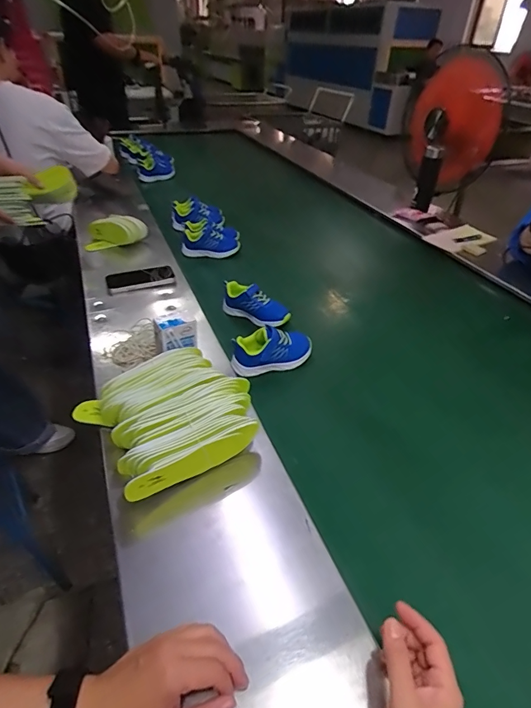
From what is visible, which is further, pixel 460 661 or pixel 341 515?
pixel 341 515

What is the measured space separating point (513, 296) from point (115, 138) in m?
2.029

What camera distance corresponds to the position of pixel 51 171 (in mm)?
1019

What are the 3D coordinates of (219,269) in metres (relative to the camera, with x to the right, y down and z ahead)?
(-0.136, -0.250, 1.198)

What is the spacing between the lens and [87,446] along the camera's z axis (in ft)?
4.864

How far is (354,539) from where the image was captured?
790 millimetres

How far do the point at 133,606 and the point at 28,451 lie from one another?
1.139 m

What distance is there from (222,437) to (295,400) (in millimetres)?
289

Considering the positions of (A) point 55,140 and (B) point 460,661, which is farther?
(A) point 55,140

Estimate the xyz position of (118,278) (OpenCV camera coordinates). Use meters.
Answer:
(-0.353, -0.182, 0.982)

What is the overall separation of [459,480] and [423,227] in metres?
0.946

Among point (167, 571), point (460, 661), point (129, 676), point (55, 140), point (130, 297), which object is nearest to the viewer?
point (129, 676)

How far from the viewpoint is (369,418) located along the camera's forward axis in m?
0.805

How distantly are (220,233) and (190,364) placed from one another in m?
0.656

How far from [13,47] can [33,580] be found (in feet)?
5.322

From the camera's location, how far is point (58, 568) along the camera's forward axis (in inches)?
45.45

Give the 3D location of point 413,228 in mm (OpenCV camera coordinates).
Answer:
(516, -435, 1409)

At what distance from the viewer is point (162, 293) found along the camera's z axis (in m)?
0.982

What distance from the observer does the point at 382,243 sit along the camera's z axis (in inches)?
57.20

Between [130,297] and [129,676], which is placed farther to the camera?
[130,297]

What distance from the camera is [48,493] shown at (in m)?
1.322

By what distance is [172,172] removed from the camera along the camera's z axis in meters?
1.831

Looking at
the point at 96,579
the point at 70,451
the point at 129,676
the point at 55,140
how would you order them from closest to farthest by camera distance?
the point at 129,676 → the point at 96,579 → the point at 55,140 → the point at 70,451
